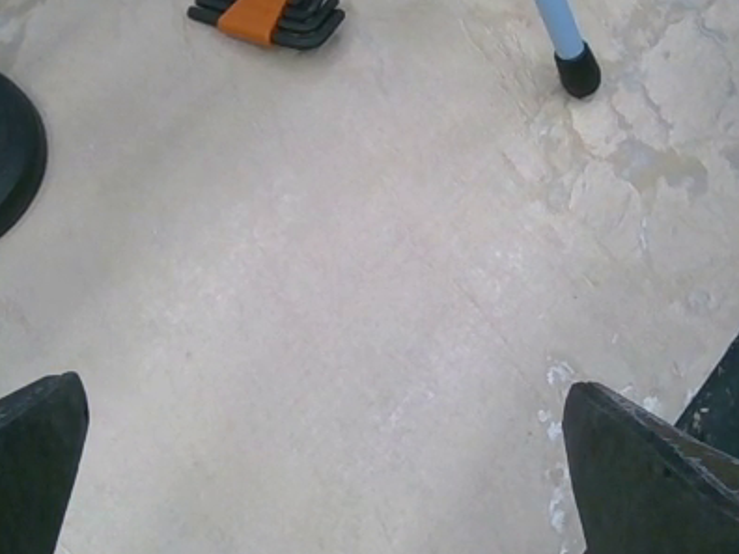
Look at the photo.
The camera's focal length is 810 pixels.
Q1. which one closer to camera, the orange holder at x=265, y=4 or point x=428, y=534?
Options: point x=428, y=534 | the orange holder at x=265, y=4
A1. point x=428, y=534

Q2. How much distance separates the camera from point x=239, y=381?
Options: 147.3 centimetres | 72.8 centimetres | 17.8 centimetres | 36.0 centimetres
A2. 36.0 centimetres

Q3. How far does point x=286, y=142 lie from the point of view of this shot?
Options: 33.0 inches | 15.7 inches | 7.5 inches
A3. 15.7 inches

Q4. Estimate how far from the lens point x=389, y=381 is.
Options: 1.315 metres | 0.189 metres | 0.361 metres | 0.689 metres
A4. 0.361 metres

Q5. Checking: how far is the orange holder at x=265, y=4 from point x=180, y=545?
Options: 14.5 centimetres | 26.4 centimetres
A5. 26.4 centimetres

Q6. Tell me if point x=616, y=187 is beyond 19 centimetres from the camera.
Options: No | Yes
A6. Yes

